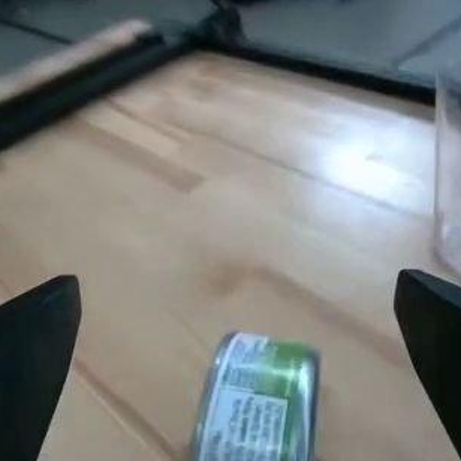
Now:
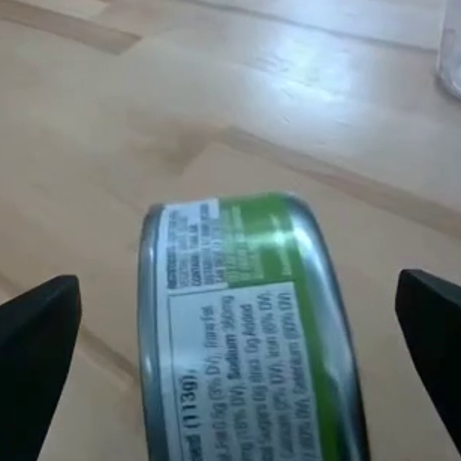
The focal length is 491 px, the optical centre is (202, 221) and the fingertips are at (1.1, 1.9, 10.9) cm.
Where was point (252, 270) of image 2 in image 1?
[268, 387]
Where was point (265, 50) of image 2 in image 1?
[301, 203]
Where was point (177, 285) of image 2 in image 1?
[226, 383]
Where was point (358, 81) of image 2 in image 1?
[371, 240]
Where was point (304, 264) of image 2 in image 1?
[298, 393]
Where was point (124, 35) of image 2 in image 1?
[193, 175]
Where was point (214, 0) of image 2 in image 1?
[266, 154]
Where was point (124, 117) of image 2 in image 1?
[185, 246]
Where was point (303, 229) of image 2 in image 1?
[306, 372]
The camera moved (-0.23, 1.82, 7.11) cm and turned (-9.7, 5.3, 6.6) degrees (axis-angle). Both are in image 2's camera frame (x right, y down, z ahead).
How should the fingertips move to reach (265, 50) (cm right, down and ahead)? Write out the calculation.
Match in image 1: (301, 203)
Lens distortion: small
Without the rotation = (301, 203) rotated by (9.7, -5.3, -6.6) degrees = (249, 111)
Parallax in y = 111 - 50 = 61 px
Pixels from centre = 111 - 221 = -110 px
Depth = (focal length × move down - pixels from centre × move ahead) / parallax = (491 × 1.82 - (-110) × 7.11) / 61 = (893.62 - (-782.1)) / 61 = 1675.72 / 61 = 27.5 cm
Right of the camera = (x - centre x) × depth / focal length = (265 - 202) × 27.5 / 491 = 3.5 cm
Down from the camera = (y - centre y) × depth / focal length = (50 - 221) × 27.5 / 491 = -9.6 cm
Offset = (right, down, depth) - fingertips = (3.5, -9.6, 27.5) - (1.1, 1.9, 10.9) = (2.4, -11.5, 16.6) cm
Between the fingers? no
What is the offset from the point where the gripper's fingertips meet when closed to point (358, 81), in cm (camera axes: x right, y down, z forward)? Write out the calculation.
Match in image 1: (371, 240)
Lens distortion: small
Without the rotation = (371, 240) rotated by (9.7, -5.3, -6.6) degrees = (319, 140)
Parallax in y = 140 - 81 = 59 px
Pixels from centre = 140 - 221 = -81 px
Depth = (focal length × move down - pixels from centre × move ahead) / parallax = (491 × 1.82 - (-81) × 7.11) / 59 = (893.62 - (-575.91)) / 59 = 1469.53 / 59 = 24.9 cm
Right of the camera = (x - centre x) × depth / focal length = (358 - 202) × 24.9 / 491 = 7.9 cm
Down from the camera = (y - centre y) × depth / focal length = (81 - 221) × 24.9 / 491 = -7.1 cm
Offset = (right, down, depth) - fingertips = (7.9, -7.1, 24.9) - (1.1, 1.9, 10.9) = (6.8, -9.0, 14.0) cm
Between the fingers? no
